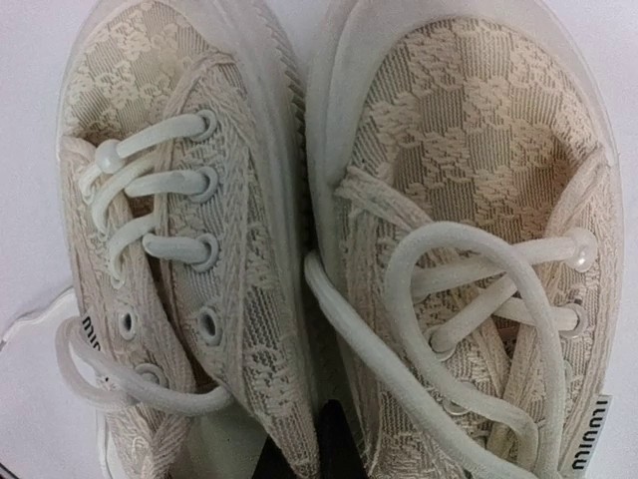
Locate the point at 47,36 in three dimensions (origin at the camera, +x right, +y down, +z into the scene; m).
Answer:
(-0.170, -0.131, 0.148)

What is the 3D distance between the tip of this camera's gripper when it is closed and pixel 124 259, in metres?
0.07

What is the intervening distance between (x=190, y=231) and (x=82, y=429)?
21.4cm

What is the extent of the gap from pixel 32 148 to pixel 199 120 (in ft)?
0.52

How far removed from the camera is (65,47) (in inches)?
5.72

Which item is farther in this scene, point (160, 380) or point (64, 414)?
point (64, 414)

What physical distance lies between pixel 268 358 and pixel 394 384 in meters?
0.03

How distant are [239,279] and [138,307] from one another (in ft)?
0.12

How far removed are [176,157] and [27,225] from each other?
0.16 meters

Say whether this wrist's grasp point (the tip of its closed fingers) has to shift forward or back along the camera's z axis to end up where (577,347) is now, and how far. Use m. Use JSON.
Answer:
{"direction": "back", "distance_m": 0.018}

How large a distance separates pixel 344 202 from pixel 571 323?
76 millimetres

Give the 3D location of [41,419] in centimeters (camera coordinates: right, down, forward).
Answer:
(-22.6, 15.0, 19.8)

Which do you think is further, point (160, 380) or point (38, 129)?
point (38, 129)

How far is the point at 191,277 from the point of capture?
3.49 inches

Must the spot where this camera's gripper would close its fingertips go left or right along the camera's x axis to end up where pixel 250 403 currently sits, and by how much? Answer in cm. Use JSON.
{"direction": "left", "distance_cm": 1.8}

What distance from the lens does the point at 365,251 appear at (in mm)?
89

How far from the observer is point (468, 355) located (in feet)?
0.27

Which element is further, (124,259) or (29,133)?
(29,133)

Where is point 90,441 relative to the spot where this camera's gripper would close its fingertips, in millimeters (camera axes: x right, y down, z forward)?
(-163, 94, 90)

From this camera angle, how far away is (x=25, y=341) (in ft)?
0.60

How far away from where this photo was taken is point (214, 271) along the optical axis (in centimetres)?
8.6

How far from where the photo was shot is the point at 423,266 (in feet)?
0.28

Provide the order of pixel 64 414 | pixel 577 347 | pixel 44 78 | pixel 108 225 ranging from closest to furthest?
pixel 577 347, pixel 108 225, pixel 44 78, pixel 64 414

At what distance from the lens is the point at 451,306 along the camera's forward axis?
3.38 inches

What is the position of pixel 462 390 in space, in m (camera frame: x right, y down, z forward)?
(0.039, 0.039, 0.078)

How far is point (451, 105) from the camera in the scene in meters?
0.10

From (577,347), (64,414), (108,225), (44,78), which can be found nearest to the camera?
(577,347)
